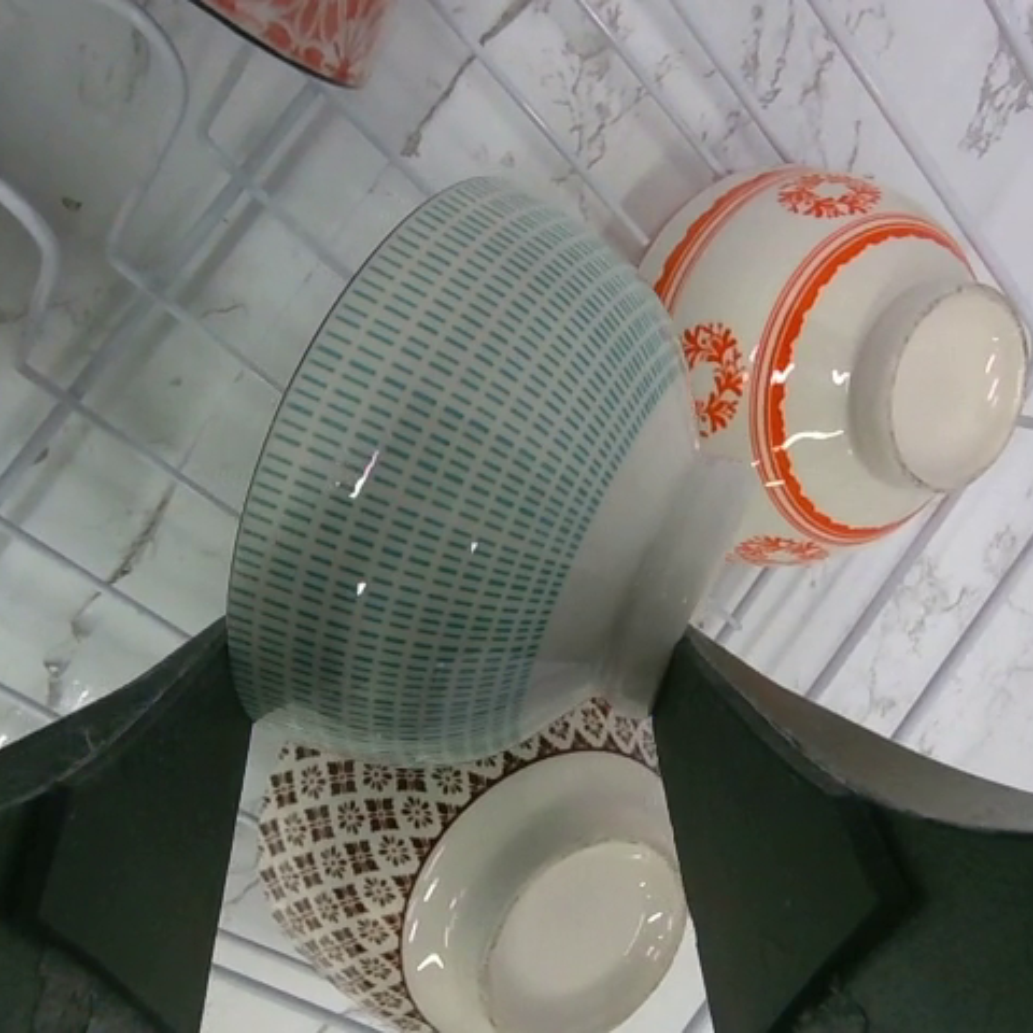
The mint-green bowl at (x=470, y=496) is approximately 0.068 metres in width.
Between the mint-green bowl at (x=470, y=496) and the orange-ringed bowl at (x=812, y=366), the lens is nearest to the mint-green bowl.
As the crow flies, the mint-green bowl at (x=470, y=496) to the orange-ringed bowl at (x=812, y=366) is 0.116 metres.
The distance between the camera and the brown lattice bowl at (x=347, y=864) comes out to 0.184 metres.
